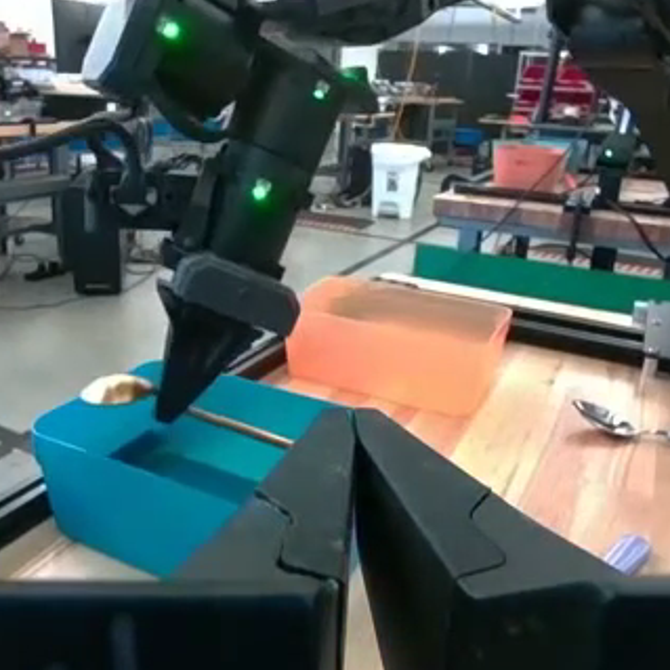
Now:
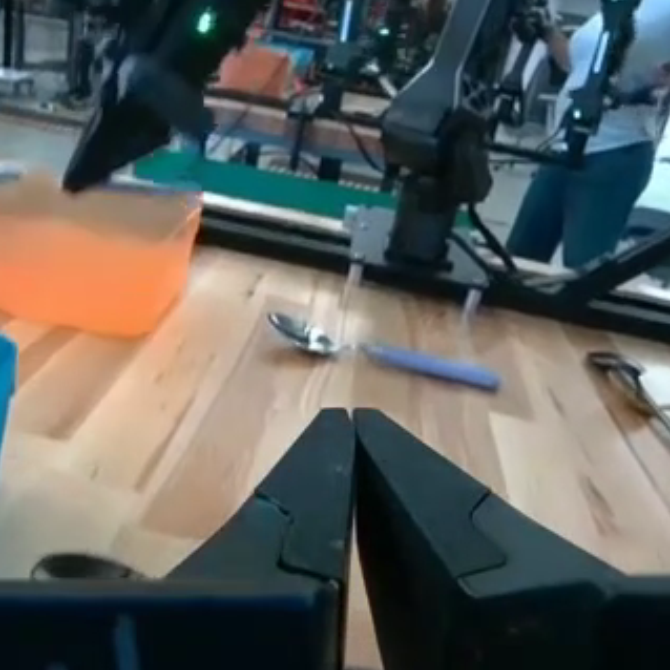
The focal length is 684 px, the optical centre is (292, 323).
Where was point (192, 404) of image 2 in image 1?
[516, 470]
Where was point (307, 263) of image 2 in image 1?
[601, 356]
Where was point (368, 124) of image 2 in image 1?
[651, 213]
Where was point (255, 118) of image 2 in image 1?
[526, 214]
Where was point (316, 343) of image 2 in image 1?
[620, 428]
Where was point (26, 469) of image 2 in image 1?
hidden
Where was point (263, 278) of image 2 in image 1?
[561, 368]
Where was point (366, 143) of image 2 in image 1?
[649, 232]
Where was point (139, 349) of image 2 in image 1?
[467, 425]
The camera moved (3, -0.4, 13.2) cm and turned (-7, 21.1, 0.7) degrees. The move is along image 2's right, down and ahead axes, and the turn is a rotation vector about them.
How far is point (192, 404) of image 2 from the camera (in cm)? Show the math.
Same point in image 1: (516, 470)
Lens distortion: small
With the camera's turn undone = (516, 470) rotated by (7, -21.1, -0.7) degrees = (256, 378)
Shift in x = 256 - 192 = 64 px
Pixels from centre = 256 - 292 = -36 px
Depth = (focal length * move right - pixels from centre * move ahead) / shift = (684 * 3 - (-36) * 13.2) / 64 = (2052 - (-475.2)) / 64 = 2527.2 / 64 = 39.5 cm
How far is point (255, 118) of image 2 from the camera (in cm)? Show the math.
Same point in image 1: (526, 214)
Lens distortion: small
With the camera's turn undone = (526, 214) rotated by (7, -21.1, -0.7) degrees = (266, 132)
Shift in y = 132 - 118 = 14 px
Pixels from centre = 132 - 323 = -191 px
Depth = (focal length * move down - pixels from centre * move ahead) / shift = (684 * (-0.4) - (-191) * 13.2) / 14 = (-273.6 - (-2521.2)) / 14 = 2247.6 / 14 = 160.5 cm
